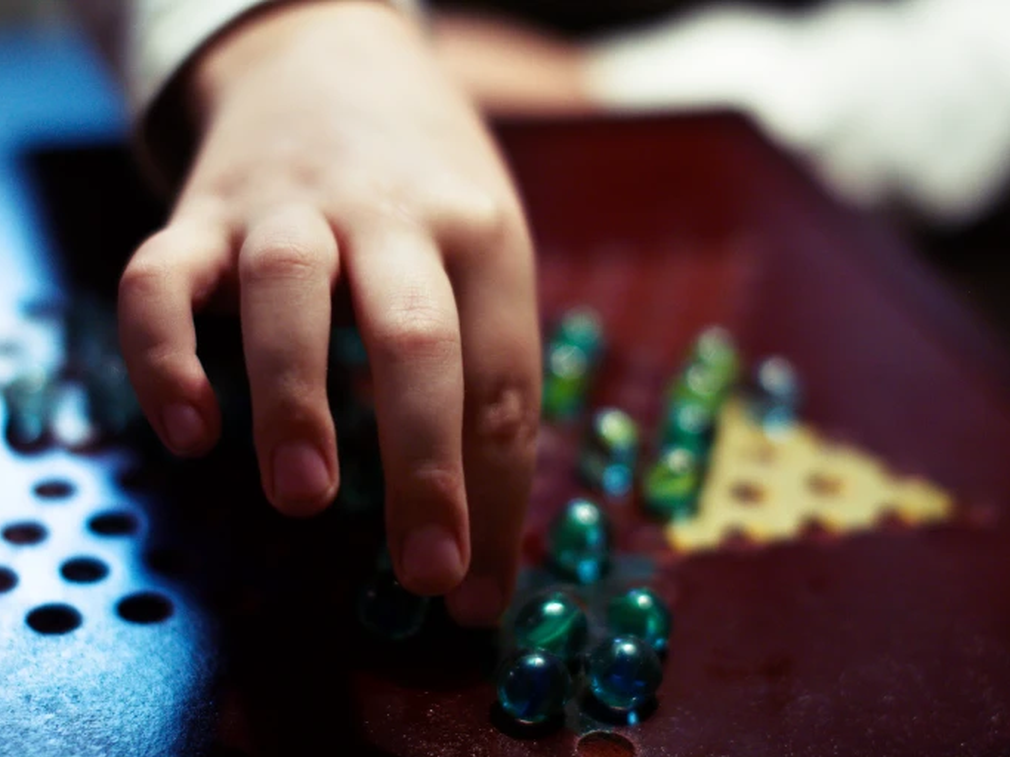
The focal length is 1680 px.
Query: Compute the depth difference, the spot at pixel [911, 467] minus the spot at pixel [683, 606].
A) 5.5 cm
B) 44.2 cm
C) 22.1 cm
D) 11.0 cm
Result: A
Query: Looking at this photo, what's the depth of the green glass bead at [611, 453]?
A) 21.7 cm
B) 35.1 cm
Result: B
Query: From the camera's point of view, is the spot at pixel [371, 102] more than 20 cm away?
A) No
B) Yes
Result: B
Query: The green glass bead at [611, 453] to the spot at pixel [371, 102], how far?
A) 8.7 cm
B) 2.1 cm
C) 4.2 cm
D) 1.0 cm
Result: A
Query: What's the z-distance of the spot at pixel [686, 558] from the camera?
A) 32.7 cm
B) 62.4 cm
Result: A
